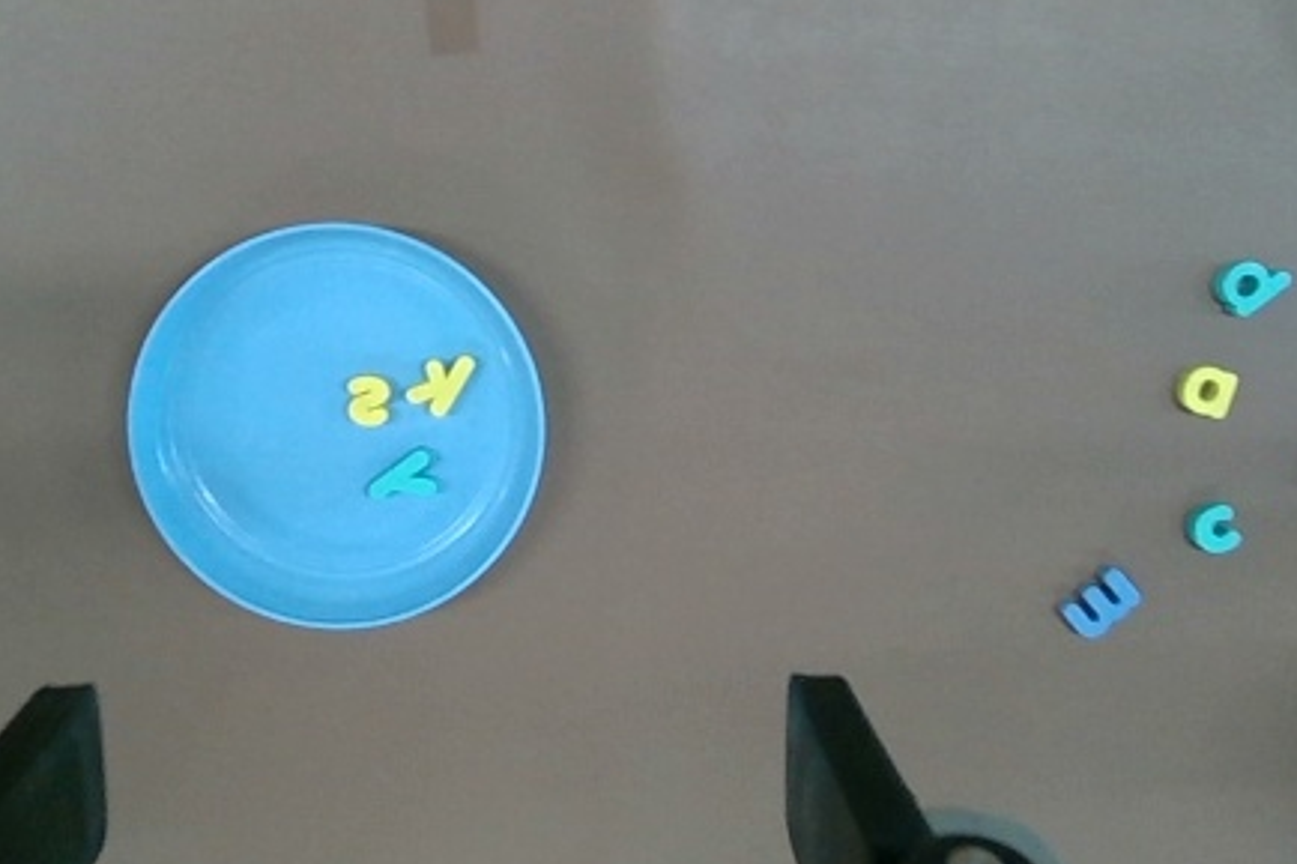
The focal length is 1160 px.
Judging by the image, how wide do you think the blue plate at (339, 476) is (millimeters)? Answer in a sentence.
I'd estimate 196 mm.
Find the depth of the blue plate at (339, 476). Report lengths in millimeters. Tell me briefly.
Approximately 572 mm.
